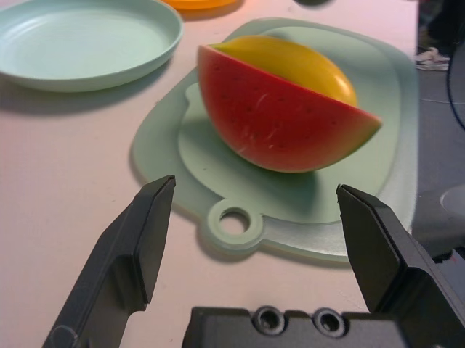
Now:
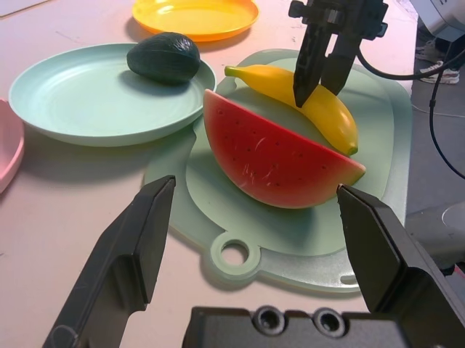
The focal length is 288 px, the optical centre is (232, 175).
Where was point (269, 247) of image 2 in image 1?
[272, 215]
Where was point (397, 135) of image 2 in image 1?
[403, 103]
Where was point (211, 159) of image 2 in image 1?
[205, 124]
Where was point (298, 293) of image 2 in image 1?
[306, 263]
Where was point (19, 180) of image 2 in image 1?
out of view
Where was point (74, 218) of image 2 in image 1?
[54, 188]
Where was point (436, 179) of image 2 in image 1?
[426, 164]
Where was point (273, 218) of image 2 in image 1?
[276, 185]
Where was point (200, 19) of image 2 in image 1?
out of view
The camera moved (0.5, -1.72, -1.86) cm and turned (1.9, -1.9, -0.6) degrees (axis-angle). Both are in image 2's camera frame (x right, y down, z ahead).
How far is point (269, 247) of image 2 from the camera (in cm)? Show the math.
In image 1: (272, 215)
Lens distortion: small
With the camera's turn undone = (272, 215) rotated by (-1.9, 1.9, 0.6) degrees = (282, 225)
Parallax in y = 225 − 247 = -22 px
Pixels from centre = 225 − 175 = 50 px
Depth = (focal length × move down − pixels from centre × move ahead) ÷ parallax = (288 × (-1.72) − 50 × (-1.86)) ÷ (-22) = (-495.36 − (-93)) ÷ (-22) = -402.36 ÷ (-22) = 18.3 cm
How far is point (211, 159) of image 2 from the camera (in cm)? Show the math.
In image 1: (205, 124)
Lens distortion: small
With the camera's turn undone = (205, 124) rotated by (-1.9, 1.9, 0.6) degrees = (215, 134)
Parallax in y = 134 − 159 = -25 px
Pixels from centre = 134 − 175 = -41 px
Depth = (focal length × move down − pixels from centre × move ahead) ÷ parallax = (288 × (-1.72) − (-41) × (-1.86)) ÷ (-25) = (-495.36 − 76.26) ÷ (-25) = -571.62 ÷ (-25) = 22.9 cm
